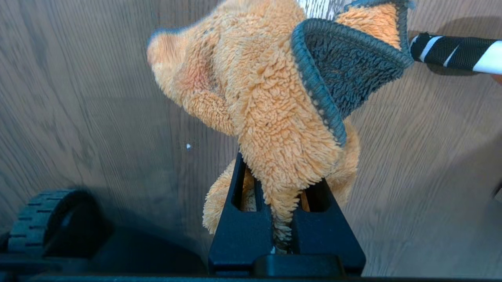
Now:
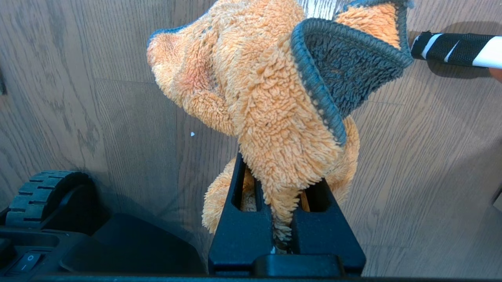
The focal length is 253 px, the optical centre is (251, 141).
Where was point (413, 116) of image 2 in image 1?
[412, 116]
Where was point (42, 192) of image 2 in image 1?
[42, 216]
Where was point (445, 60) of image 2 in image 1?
[444, 65]
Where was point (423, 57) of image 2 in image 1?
[421, 60]
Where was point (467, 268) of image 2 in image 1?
[468, 258]
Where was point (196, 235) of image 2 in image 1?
[199, 242]
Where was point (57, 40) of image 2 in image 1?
[40, 61]
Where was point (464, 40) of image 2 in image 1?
[463, 45]
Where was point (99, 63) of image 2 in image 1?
[87, 81]
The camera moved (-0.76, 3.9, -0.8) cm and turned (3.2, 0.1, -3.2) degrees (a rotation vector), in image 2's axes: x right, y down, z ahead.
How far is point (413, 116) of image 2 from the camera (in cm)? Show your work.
In image 1: (412, 116)
Lens distortion: small
Corrected for the turn = (412, 116) rotated by (-3.2, -0.1, 3.2) degrees = (412, 139)
Shift in y = 139 − 116 = 23 px
Pixels from centre = 139 − 141 = -2 px
Depth = (focal length × move down − pixels from centre × move ahead) / shift = (253 × 3.9 − (-2) × (-0.8)) / 23 = (986.7 − 1.6) / 23 = 985.1 / 23 = 42.8 cm
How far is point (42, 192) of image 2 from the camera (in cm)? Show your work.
In image 1: (42, 216)
Lens distortion: small
Corrected for the turn = (42, 216) rotated by (-3.2, -0.1, 3.2) degrees = (33, 220)
Shift in y = 220 − 192 = 28 px
Pixels from centre = 220 − 141 = 79 px
Depth = (focal length × move down − pixels from centre × move ahead) / shift = (253 × 3.9 − 79 × (-0.8)) / 28 = (986.7 − (-63.2)) / 28 = 1049.9 / 28 = 37.5 cm
